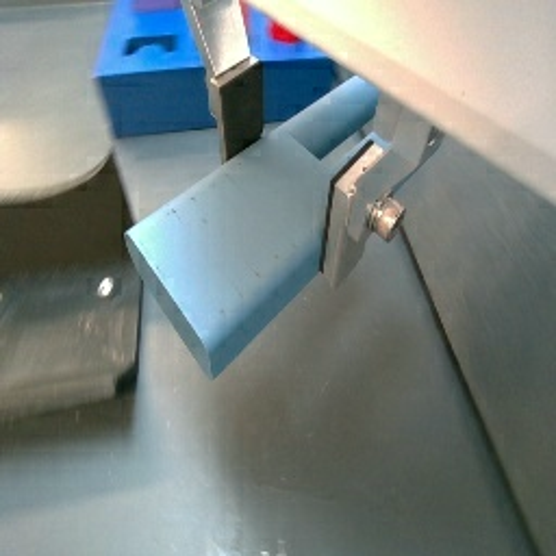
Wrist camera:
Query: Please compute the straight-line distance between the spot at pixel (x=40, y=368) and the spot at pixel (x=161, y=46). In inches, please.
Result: About 10.5 inches
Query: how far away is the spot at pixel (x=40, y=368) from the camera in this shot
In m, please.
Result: About 0.212 metres
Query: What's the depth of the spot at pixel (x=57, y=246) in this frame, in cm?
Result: About 23.9 centimetres
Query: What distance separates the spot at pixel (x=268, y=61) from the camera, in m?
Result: About 0.321 metres
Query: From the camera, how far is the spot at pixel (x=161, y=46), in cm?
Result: About 35.2 centimetres
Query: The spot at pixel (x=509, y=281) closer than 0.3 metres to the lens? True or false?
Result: True
